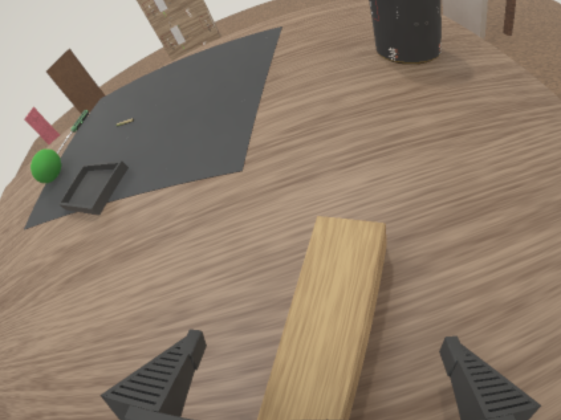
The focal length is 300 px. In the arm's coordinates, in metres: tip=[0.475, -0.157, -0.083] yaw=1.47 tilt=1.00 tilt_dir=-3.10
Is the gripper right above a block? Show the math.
Block: at (326, 323)
Spot straight below the gripper: (329, 350)
Error right in the picture ≈ -0.001 m
Error up in the picture ≈ 0.013 m
Picture right, in the arm's axes = (cos(yaw), sin(yaw)) = (cos(1.47), sin(1.47)) = (0.101, 0.995)
Picture up, in the arm's axes = (-sin(yaw), cos(yaw)) = (-0.995, 0.101)
Move = error right × picture right + error up × picture up = -0.001 × (0.101, 0.995) + 0.013 × (-0.995, 0.101) = (-0.013, 0.000) m
New position = tip + move = (0.475, -0.157) + (-0.013, 0.000) = (0.462, -0.157) m
Length of the move = √((-0.013)² + 0.000²) = 0.013 m
Lined up (within 0.02 m)? 0.013 < 0.02, so yes
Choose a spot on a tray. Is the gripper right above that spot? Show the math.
Tray: at (92, 186)
Spot straight below the gripper: (329, 350)
Error right in the picture ≈ -0.296 m
Error up in the picture ≈ 0.176 m
Picture right, in the arm's axes = (cos(yaw), sin(yaw)) = (cos(1.47), sin(1.47)) = (0.101, 0.995)
Picture up, in the arm's axes = (-sin(yaw), cos(yaw)) = (-0.995, 0.101)
Move = error right × picture right + error up × picture up = -0.296 × (0.101, 0.995) + 0.176 × (-0.995, 0.101) = (-0.205, -0.277) m
New position = tip + move = (0.475, -0.157) + (-0.205, -0.277) = (0.270, -0.434) m
Length of the move = √((-0.205)² + (-0.277)²) = 0.345 m
Lined up (within 0.02 m)? 0.345 ≥ 0.02, so no
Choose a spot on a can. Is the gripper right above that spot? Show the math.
Can: at (405, 8)
Spot straight below the gripper: (329, 350)
Error right in the picture ≈ 0.079 m
Error up in the picture ≈ 0.273 m
Picture right, in the arm's axes = (cos(yaw), sin(yaw)) = (cos(1.47), sin(1.47)) = (0.101, 0.995)
Picture up, in the arm's axes = (-sin(yaw), cos(yaw)) = (-0.995, 0.101)
Move = error right × picture right + error up × picture up = 0.079 × (0.101, 0.995) + 0.273 × (-0.995, 0.101) = (-0.264, 0.106) m
New position = tip + move = (0.475, -0.157) + (-0.264, 0.106) = (0.211, -0.051) m
Length of the move = √((-0.264)² + 0.106²) = 0.284 m
Lined up (within 0.02 m)? 0.284 ≥ 0.02, so no
